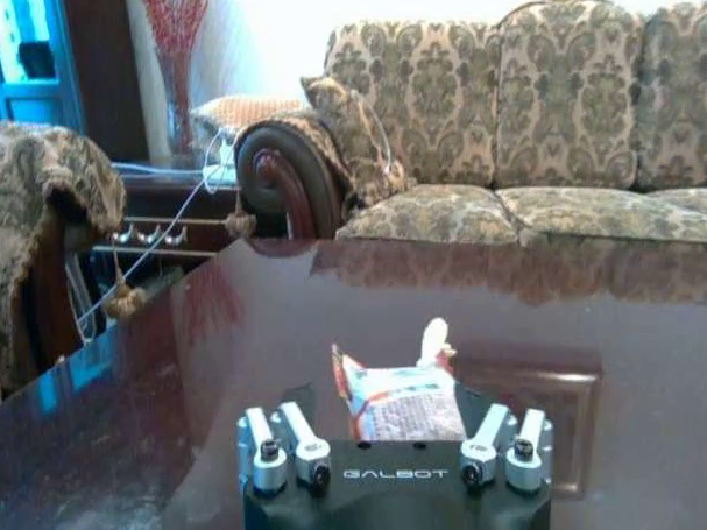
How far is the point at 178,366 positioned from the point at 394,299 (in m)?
0.25

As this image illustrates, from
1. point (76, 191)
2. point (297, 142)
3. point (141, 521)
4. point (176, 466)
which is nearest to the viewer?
point (141, 521)

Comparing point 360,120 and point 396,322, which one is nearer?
point 396,322

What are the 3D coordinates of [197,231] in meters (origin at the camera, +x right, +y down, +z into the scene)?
(-0.541, -0.088, 1.331)

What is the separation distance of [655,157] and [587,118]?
0.873ft

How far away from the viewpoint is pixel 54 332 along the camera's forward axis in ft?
2.54

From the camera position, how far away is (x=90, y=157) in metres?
0.84

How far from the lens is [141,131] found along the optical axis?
2.18 meters

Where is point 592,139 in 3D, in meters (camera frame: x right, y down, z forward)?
(0.922, -0.364, 1.432)

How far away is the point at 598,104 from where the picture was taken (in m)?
1.43

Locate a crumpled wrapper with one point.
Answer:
(397,397)

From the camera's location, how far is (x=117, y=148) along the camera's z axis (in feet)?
6.63

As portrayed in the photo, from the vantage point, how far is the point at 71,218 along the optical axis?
779mm

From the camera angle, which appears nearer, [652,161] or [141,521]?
[141,521]

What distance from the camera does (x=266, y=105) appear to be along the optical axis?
161.5cm

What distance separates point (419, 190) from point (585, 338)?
106.3 cm

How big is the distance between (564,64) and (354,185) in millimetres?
939

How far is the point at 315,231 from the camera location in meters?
1.15
